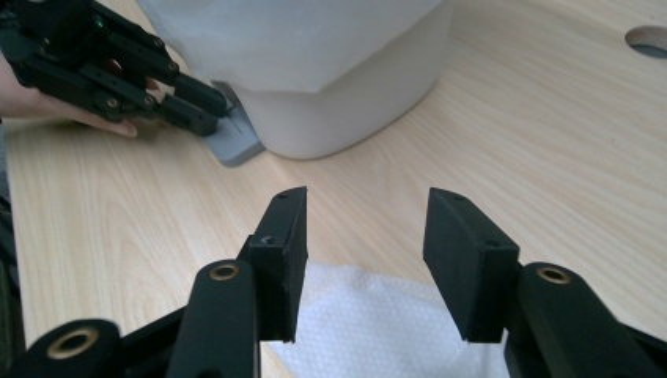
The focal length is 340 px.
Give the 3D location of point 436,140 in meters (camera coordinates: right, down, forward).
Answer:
(0.078, -0.036, 0.257)

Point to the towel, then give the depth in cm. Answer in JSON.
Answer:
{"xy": [378, 331], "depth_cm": 18.4}

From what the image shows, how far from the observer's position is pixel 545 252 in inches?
7.87

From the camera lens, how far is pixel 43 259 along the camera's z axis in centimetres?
23.6

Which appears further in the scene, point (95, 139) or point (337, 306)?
point (95, 139)

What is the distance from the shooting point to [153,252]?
230mm

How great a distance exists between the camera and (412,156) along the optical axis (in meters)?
0.25

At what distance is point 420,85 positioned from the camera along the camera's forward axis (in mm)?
263

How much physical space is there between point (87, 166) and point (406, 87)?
0.878 ft

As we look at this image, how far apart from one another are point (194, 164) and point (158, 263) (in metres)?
0.08

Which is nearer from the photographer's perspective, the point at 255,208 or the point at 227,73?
the point at 227,73

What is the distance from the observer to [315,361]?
7.05 inches

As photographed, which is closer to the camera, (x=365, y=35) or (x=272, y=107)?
(x=365, y=35)

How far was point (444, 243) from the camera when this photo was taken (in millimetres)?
89

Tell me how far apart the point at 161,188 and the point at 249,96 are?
0.11 meters

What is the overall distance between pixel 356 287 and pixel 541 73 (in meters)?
0.24

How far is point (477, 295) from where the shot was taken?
72 millimetres

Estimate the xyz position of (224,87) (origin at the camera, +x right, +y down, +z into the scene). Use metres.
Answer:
(-0.090, -0.084, 0.281)
